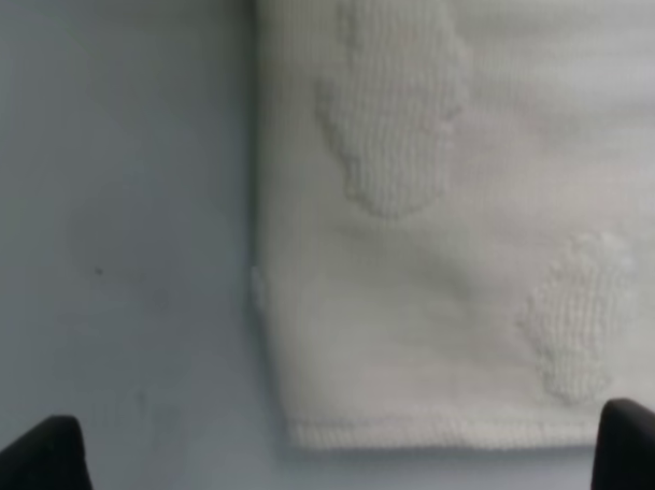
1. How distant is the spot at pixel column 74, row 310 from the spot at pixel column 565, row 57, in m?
I get 0.127m.
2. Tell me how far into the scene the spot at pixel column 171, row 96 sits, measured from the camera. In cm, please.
It's 14.6cm away.
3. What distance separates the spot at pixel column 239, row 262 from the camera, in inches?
It's about 6.1in away.
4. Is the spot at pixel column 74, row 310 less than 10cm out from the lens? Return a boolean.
False
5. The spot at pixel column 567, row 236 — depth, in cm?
15.1cm, roughly.
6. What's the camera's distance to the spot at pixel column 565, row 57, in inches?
About 5.6in.
